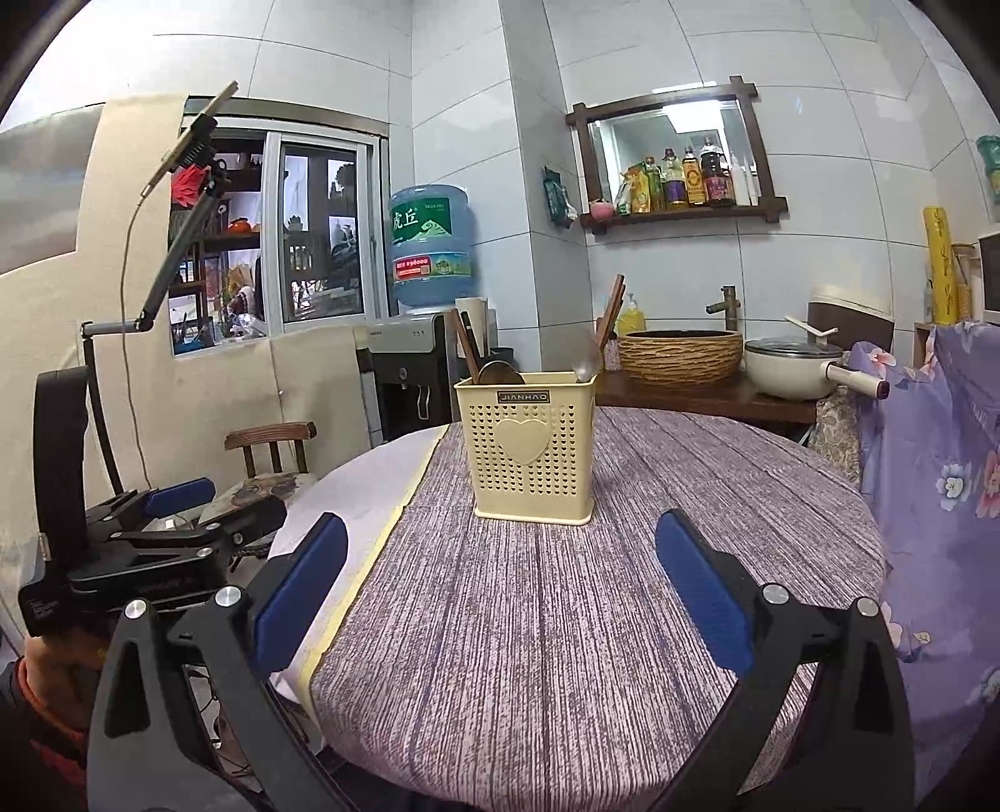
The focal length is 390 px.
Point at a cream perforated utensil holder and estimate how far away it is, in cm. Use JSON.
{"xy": [529, 435], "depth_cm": 38.1}
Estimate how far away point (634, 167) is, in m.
1.112
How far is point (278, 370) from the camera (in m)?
0.983
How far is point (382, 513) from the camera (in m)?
0.444
